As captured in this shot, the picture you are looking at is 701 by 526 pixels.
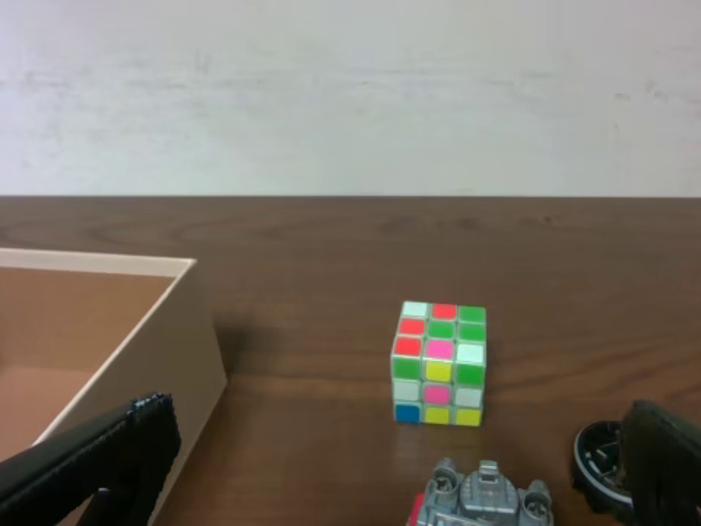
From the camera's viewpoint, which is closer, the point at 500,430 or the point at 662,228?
the point at 500,430

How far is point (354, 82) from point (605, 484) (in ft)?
1.53

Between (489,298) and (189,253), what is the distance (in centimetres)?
30.3

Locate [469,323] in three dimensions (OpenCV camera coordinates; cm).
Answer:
(7.5, 3.8, 29.3)

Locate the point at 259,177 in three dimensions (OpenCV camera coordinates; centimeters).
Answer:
(-11.4, -10.9, 61.5)

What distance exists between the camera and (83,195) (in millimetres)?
648

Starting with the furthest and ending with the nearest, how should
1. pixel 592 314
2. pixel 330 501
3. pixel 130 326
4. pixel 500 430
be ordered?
pixel 592 314, pixel 130 326, pixel 500 430, pixel 330 501

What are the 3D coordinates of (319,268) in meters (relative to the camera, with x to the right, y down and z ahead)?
(-0.029, 0.005, 0.463)

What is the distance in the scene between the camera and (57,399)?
333 millimetres

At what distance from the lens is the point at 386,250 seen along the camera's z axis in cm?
48.9

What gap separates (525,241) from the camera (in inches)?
19.34

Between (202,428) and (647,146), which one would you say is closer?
(202,428)

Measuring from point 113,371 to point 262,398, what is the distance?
0.418 ft

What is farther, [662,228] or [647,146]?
[647,146]

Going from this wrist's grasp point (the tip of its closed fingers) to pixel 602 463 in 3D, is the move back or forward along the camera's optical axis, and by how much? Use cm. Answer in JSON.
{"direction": "forward", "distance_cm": 14.6}

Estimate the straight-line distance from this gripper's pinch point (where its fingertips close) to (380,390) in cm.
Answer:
23.6

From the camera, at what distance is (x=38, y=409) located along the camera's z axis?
32.6 centimetres

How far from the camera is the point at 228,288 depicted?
440mm

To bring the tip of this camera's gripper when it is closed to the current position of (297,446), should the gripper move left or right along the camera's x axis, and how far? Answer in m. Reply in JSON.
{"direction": "left", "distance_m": 0.040}

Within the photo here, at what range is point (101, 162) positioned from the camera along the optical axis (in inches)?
24.50

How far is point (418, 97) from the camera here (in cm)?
54.6

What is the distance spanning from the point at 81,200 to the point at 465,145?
0.49 metres

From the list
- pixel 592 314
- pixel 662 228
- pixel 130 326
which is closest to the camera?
pixel 130 326

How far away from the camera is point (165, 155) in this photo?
24.00 inches

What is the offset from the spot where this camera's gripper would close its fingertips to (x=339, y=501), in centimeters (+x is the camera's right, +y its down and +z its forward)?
(-1.4, 9.5, 16.3)

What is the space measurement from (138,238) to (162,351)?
317 mm

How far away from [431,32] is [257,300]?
13.45 inches
